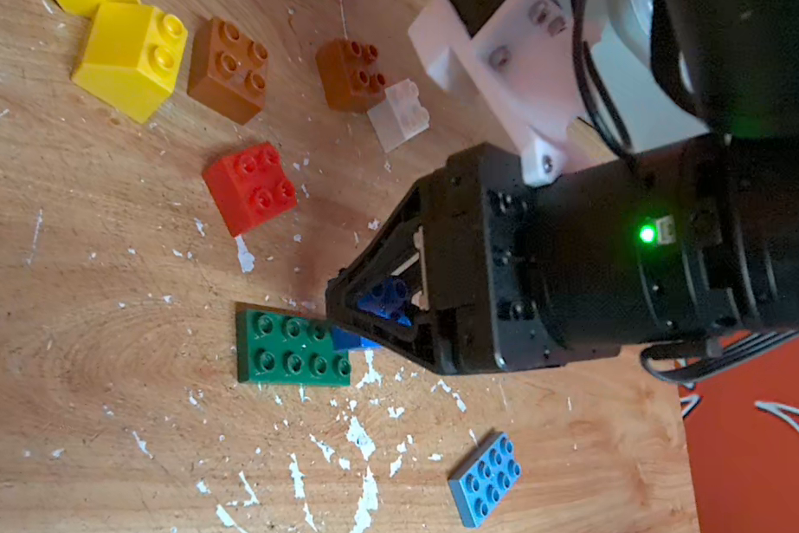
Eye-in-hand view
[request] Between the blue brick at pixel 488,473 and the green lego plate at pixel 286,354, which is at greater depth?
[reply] blue brick
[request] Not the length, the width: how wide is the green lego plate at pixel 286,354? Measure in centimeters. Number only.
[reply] 3.1
